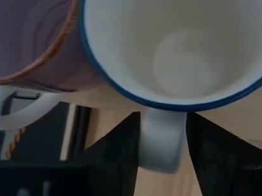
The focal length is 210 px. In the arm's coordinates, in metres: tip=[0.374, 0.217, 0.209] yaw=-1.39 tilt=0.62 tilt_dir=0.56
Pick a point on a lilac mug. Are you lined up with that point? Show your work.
Lilac mug: pixel (6, 27)
Where the gripper would land if lowered vertically: (167, 122)
Offset right in the image: about -0.105 m
Offset up in the image: about 0.065 m
Image right, in the arm's axes = (cos(yaw), sin(yaw)) = (cos(-1.39), sin(-1.39)) = (0.180, -0.984)
Image up, in the arm's axes = (-sin(yaw), cos(yaw)) = (0.984, 0.180)
Move = offset right * image right + offset up * image up = -0.105 * (0.180, -0.984) + 0.065 * (0.984, 0.180) = (0.045, 0.115) m
New position = tip + move = (0.374, 0.217) + (0.045, 0.115) = (0.419, 0.332) m
Distance to move = sqrt(0.045^2 + 0.115^2) = 0.123 m
Lined up (within 0.02 m)? 0.123 >= 0.02, so no
